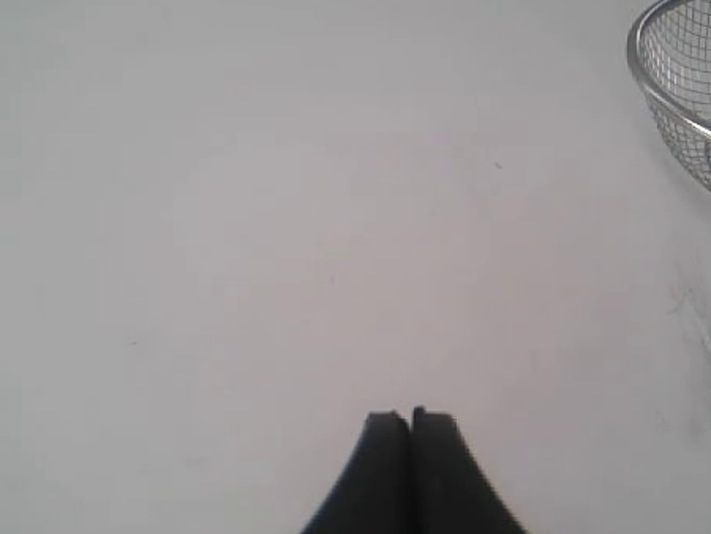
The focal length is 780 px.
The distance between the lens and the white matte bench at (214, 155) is 43.2 centimetres.
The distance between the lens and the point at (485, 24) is 54.8 centimetres.
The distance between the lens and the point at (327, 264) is 35.7 centimetres.
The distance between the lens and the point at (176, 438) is 28.7 centimetres.
